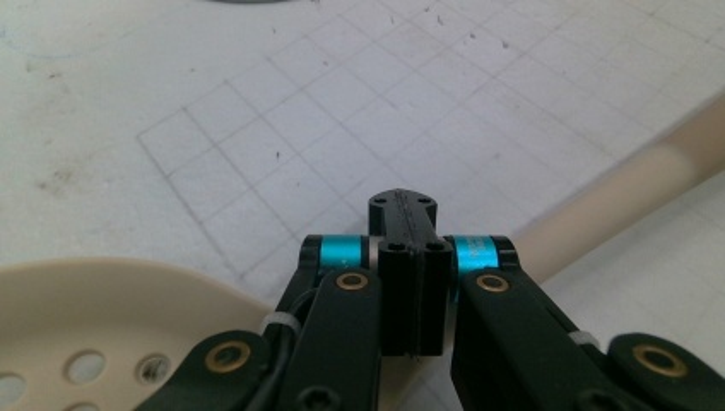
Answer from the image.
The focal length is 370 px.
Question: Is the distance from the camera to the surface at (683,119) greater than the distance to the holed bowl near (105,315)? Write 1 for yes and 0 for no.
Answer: 1

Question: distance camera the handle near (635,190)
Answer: ~0.12 m

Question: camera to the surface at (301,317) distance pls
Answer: ~0.07 m

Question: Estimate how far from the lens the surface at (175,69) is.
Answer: ~0.15 m

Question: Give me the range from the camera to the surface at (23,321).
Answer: ~0.09 m

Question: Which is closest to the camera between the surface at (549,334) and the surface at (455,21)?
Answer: the surface at (549,334)

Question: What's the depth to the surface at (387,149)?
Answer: ~0.13 m

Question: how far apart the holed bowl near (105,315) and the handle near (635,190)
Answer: ~0.15 m

